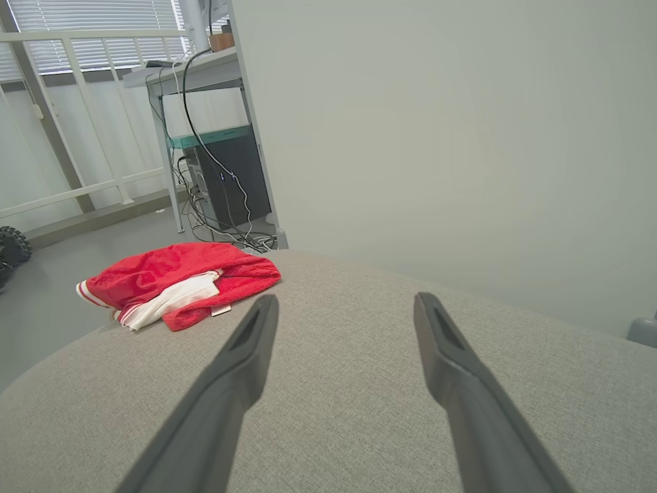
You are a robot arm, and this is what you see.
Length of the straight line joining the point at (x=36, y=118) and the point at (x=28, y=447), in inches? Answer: 105.9 inches
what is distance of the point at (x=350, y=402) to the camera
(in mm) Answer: 282 millimetres
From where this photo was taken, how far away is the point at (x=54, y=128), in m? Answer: 2.312 metres
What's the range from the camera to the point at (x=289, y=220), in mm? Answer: 1104 millimetres
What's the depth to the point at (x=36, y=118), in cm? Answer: 223.8 centimetres
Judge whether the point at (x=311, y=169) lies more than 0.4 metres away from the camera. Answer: yes
